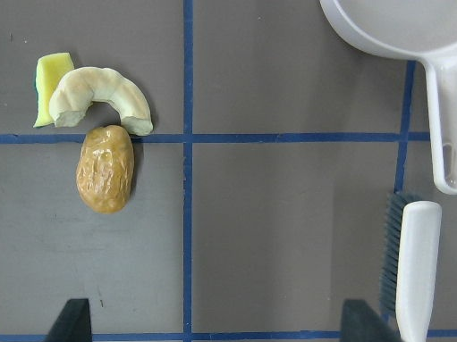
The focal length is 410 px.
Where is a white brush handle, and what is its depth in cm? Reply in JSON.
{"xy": [422, 214], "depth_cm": 42.5}
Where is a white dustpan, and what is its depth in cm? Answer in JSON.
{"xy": [420, 30], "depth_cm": 44.8}
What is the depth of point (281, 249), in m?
0.475
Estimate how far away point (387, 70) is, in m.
0.456
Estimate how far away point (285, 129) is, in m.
0.461
